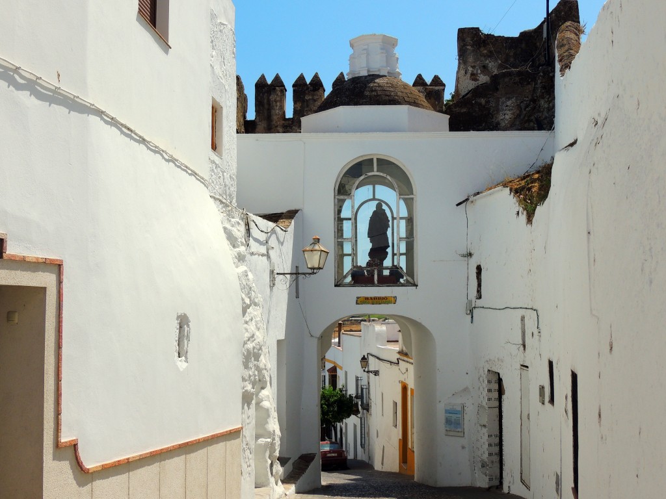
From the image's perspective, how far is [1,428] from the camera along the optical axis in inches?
191

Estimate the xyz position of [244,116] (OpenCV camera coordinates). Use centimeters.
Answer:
(-242, -365, 2180)

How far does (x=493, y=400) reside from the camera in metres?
13.7

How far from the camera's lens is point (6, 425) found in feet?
15.8

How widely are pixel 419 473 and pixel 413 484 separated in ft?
2.78

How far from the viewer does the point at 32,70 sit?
4836 mm

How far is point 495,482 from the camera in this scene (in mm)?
13516

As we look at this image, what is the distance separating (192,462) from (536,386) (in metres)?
5.18

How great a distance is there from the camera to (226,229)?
28.9 ft

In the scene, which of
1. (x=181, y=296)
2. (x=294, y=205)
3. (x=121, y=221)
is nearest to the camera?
(x=121, y=221)

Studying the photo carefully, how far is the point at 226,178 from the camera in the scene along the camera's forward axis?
31.0 feet

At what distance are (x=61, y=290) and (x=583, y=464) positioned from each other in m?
4.82

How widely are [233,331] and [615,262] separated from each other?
164 inches

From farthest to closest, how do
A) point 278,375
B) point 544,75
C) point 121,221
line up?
point 544,75 > point 278,375 > point 121,221

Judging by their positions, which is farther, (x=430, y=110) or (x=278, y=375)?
(x=430, y=110)

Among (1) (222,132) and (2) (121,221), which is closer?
(2) (121,221)

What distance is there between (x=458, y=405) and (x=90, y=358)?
1053cm

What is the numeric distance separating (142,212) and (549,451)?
5.94 m

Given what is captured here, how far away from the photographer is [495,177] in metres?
15.3

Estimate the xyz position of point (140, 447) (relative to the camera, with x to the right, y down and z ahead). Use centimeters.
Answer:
(-144, 148, 593)

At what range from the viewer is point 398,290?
15273 millimetres

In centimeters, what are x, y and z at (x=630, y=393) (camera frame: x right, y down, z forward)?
(194, 94, 518)
